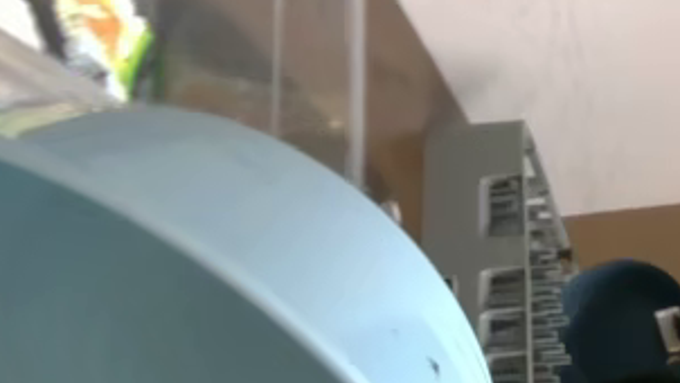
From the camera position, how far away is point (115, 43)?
0.972ft

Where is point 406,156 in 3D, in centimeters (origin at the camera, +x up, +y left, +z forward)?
(3.1, -6.3, 67.6)

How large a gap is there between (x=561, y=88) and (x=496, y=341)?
1.191 feet

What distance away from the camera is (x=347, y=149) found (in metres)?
0.281

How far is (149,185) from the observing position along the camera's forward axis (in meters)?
0.073

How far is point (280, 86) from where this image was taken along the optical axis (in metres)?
0.301

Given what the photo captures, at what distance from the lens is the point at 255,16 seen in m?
0.313

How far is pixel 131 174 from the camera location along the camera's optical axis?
7.3cm

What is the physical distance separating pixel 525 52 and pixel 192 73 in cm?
53.5

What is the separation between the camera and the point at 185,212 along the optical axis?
7.1 centimetres

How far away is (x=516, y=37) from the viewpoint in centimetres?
74.9

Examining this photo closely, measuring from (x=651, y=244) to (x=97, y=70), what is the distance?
1.075 m

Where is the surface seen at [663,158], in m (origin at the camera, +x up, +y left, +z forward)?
(0.052, -0.474, 1.020)

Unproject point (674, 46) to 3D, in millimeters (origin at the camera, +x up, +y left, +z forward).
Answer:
(161, -364, 763)

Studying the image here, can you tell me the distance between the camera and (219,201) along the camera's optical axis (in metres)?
0.077
